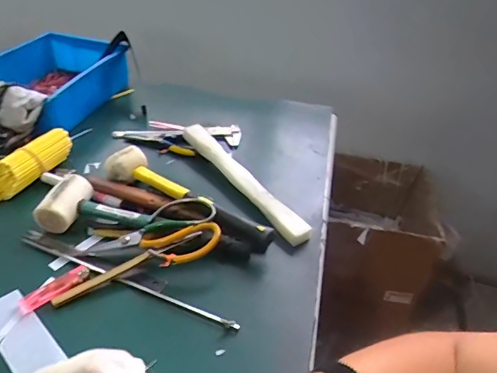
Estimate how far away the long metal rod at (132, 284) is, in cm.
49.1
